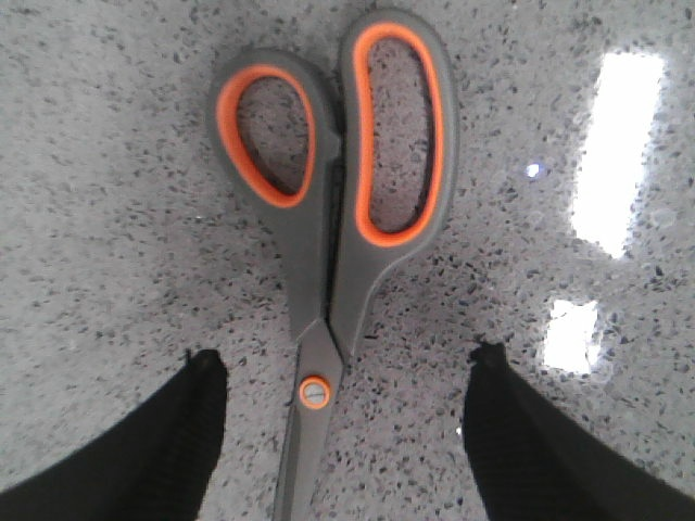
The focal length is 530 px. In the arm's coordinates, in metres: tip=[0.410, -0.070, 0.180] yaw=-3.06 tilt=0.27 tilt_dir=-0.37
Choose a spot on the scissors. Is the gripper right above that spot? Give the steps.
Scissors: at (331, 284)
Where the gripper would land: (390, 296)
Error right in the picture: about -0.019 m
Error up in the picture: about 0.005 m
Picture right, in the arm's axes = (cos(yaw), sin(yaw)) = (cos(-3.06), sin(-3.06)) = (-0.997, -0.082)
Picture up, in the arm's axes = (-sin(yaw), cos(yaw)) = (0.082, -0.997)
Move = error right * picture right + error up * picture up = -0.019 * (-0.997, -0.082) + 0.005 * (0.082, -0.997) = (0.019, -0.003) m
New position = tip + move = (0.410, -0.070) + (0.019, -0.003) = (0.429, -0.073) m
Distance to move = sqrt(0.019^2 + (-0.003)^2) = 0.019 m
Lined up (within 0.02 m)? 0.019 < 0.02, so yes
